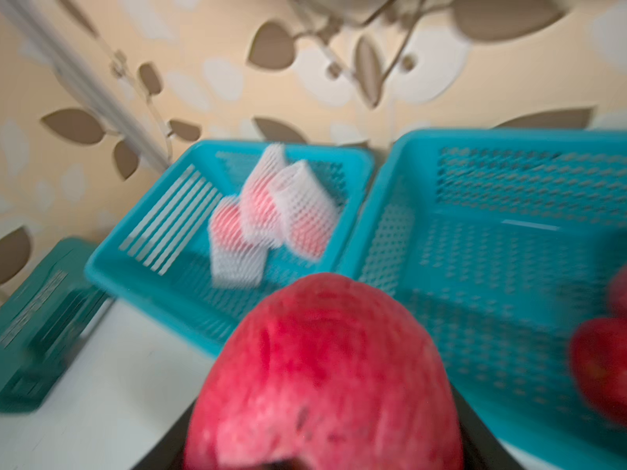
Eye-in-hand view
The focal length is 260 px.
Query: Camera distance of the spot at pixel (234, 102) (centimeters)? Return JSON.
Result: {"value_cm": 43.5}
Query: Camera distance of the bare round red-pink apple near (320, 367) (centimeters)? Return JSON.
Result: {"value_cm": 5.7}
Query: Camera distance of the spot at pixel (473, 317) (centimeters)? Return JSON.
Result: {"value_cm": 27.5}
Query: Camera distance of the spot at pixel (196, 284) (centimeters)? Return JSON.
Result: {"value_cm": 43.3}
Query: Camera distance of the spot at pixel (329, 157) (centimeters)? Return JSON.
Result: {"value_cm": 35.1}
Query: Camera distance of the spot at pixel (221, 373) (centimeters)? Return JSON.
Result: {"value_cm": 6.4}
